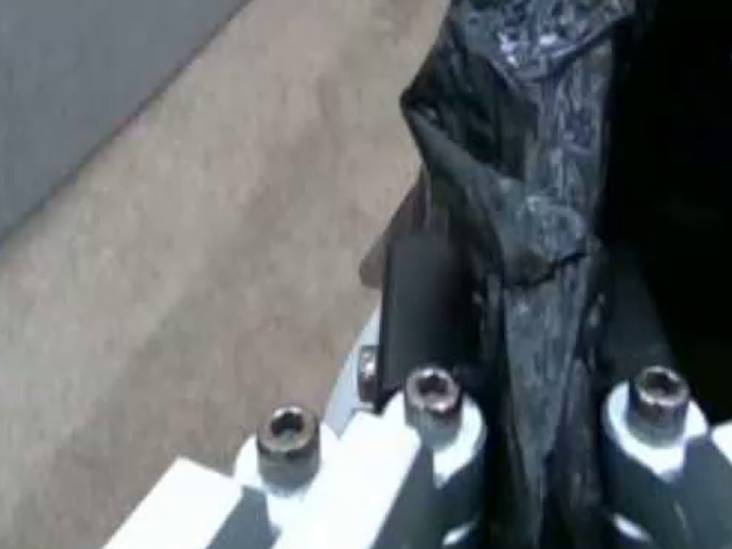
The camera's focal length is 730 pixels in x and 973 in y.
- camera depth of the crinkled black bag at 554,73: 10.4 centimeters
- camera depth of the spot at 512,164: 10.3 centimeters
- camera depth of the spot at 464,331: 10.5 centimeters
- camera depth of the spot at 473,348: 10.3 centimeters
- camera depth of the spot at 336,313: 57.7 centimeters
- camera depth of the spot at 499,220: 10.0 centimeters
